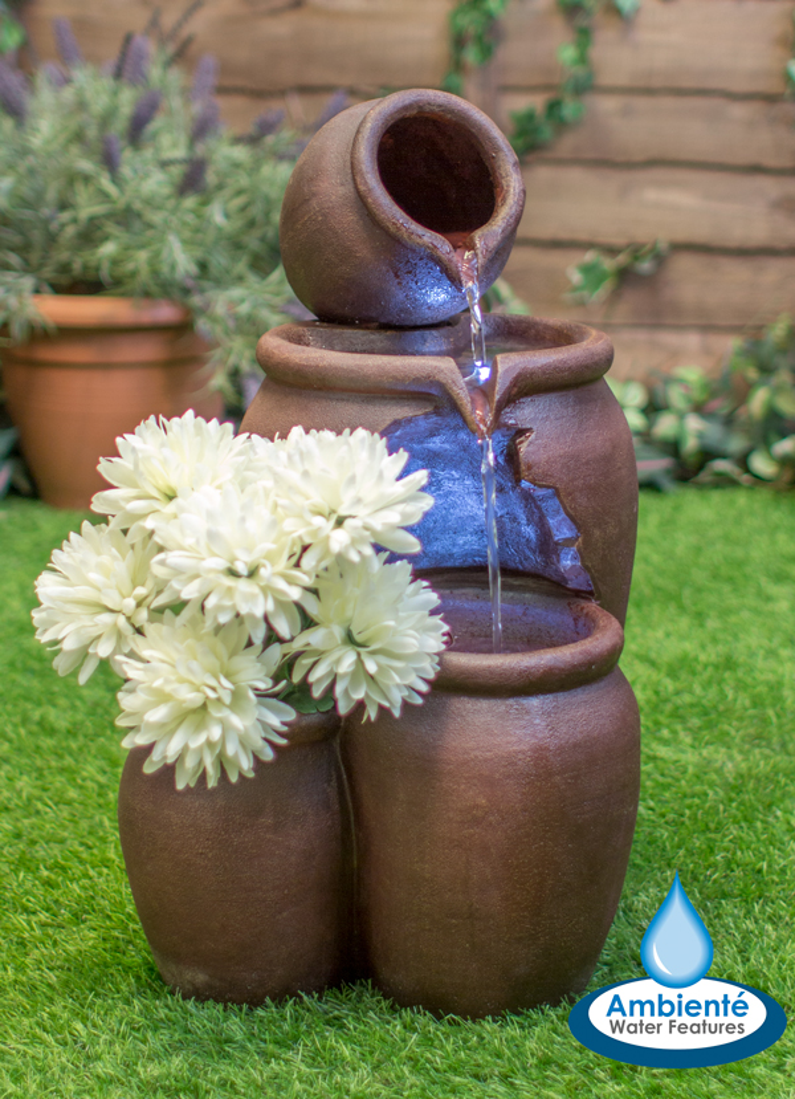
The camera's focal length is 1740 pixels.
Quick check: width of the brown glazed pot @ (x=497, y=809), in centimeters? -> That'd be about 16.5 centimeters.
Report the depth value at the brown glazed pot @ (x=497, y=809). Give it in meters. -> The brown glazed pot @ (x=497, y=809) sits about 0.987 meters away.
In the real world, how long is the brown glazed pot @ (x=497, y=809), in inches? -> It measures roughly 9.8 inches.
